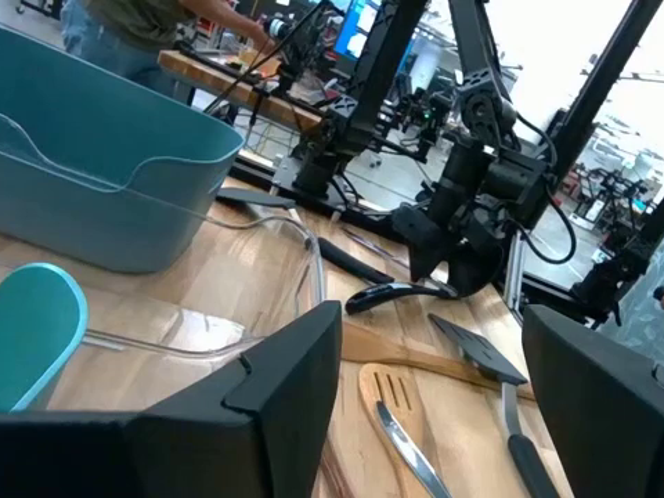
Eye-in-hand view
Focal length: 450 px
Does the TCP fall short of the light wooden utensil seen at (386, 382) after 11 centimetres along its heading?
yes
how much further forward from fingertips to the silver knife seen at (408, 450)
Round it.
16 centimetres
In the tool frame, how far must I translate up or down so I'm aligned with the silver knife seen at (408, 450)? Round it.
down 19 centimetres
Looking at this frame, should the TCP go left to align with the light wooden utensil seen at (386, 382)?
yes
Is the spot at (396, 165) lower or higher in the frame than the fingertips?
higher
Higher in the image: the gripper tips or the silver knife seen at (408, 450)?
the gripper tips
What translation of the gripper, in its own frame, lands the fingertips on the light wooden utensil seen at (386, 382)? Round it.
left 2 centimetres, down 18 centimetres, forward 23 centimetres
